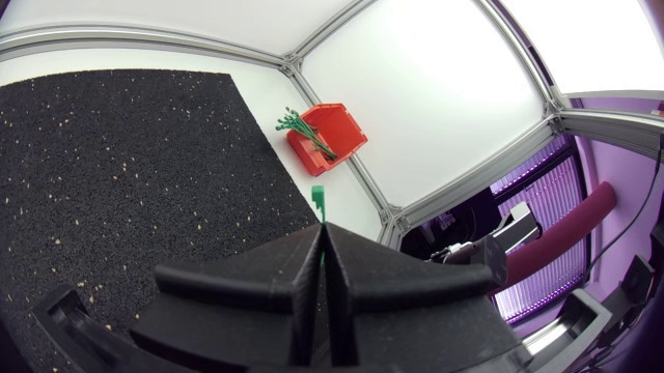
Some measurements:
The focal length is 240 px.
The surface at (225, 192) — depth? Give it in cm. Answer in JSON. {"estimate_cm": 34.7}
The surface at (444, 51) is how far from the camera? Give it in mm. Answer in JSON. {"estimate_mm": 637}
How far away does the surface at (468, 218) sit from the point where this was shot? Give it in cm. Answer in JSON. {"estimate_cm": 104.1}
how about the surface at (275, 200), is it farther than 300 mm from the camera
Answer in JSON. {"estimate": true}
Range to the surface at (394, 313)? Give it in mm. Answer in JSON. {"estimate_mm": 34}
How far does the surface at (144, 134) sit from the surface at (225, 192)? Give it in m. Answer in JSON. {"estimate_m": 0.158}
